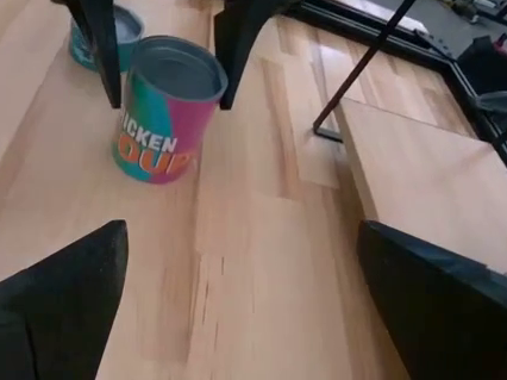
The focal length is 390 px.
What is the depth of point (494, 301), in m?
0.062
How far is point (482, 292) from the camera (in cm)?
6.4
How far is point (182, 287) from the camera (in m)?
0.244
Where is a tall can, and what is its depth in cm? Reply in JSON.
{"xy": [168, 105], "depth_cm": 23.6}
